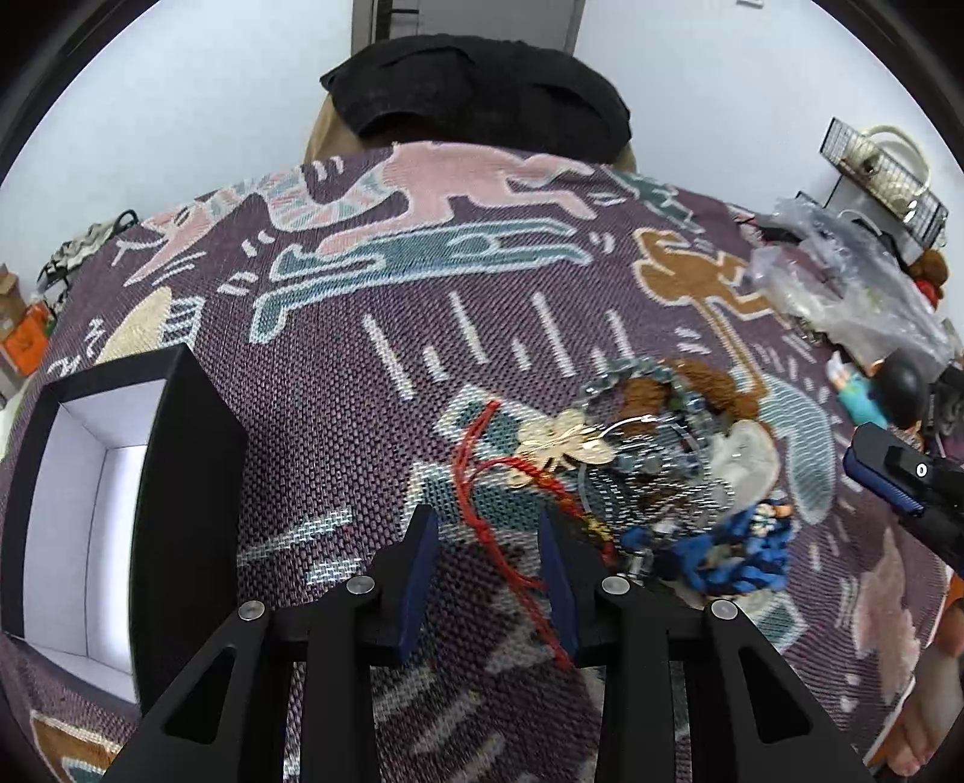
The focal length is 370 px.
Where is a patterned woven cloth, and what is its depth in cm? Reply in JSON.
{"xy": [356, 303], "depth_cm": 18.7}
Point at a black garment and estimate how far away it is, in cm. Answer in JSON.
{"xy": [520, 107], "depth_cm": 38.9}
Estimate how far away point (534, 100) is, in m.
0.383
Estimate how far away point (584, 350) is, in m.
0.186
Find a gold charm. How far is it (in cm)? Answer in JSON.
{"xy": [547, 441], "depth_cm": 14.7}
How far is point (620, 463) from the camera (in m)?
0.133
